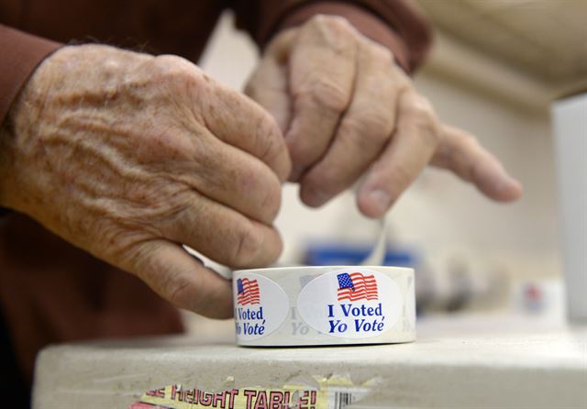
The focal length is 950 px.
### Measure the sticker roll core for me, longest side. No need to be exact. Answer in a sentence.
Judging from the image, the sticker roll core is about 9cm long.

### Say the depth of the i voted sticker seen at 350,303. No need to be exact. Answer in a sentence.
The camera is separated from the i voted sticker seen at 350,303 by 47cm.

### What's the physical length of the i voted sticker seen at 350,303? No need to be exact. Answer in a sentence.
Measured end to end, the i voted sticker seen at 350,303 is approximately 5cm.

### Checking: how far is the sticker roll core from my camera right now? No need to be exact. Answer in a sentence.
From where the picture was taken, the sticker roll core is about 47cm away.

